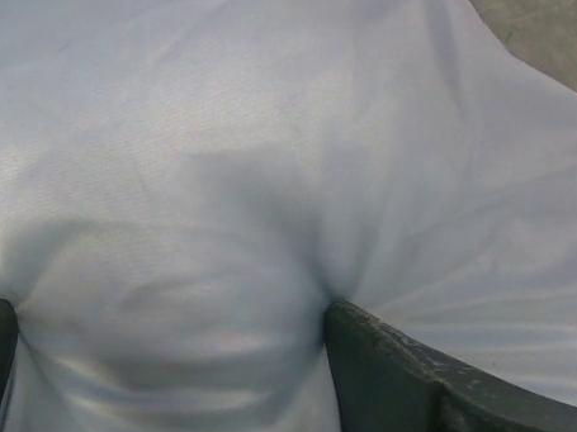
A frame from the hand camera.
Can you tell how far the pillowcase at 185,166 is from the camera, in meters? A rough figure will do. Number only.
0.15
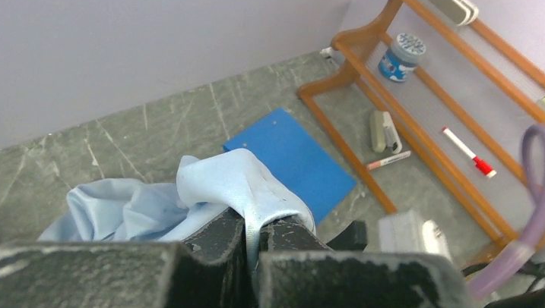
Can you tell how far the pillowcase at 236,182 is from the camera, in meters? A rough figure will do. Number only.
0.13
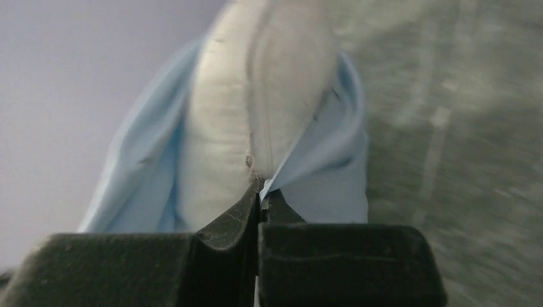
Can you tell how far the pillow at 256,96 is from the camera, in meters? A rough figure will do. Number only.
0.15
